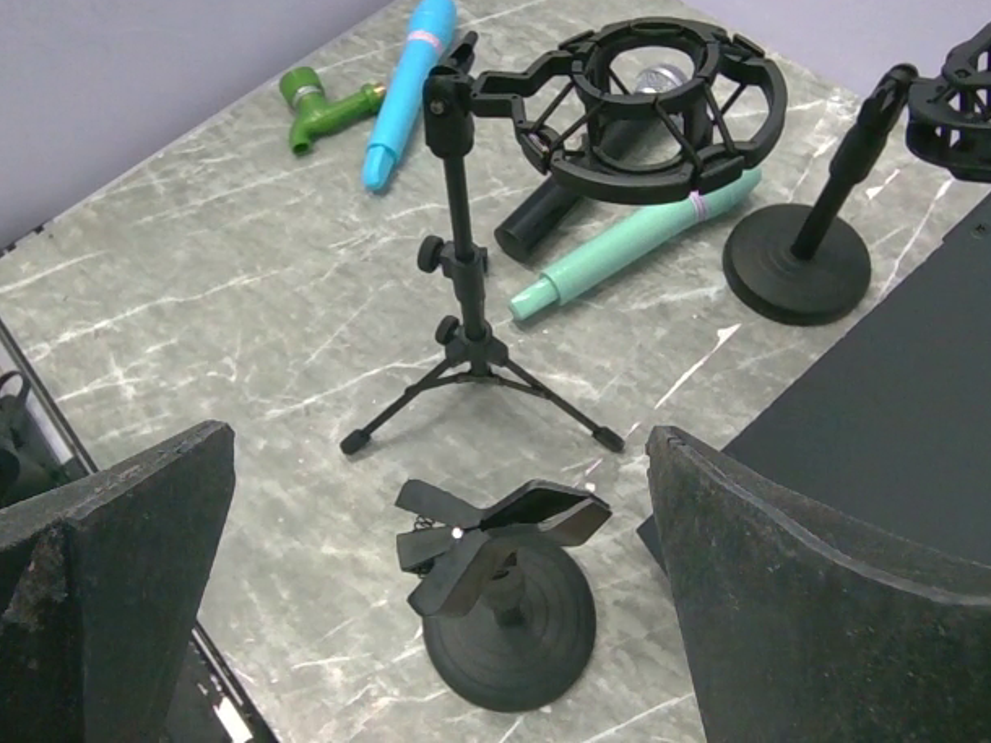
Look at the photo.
if the hand moves 92 millimetres straight ahead, does it still fall short of the tripod stand at (x=473, y=348)
Return a boolean. True
Is the tripod stand at (x=473, y=348) left or right of the robot hand? Right.
how much further does the gripper need to advance to be level with the mint-green microphone at (x=655, y=223) 351 millimetres.
To grab the mint-green microphone at (x=655, y=223), do I steer left or right? Right.
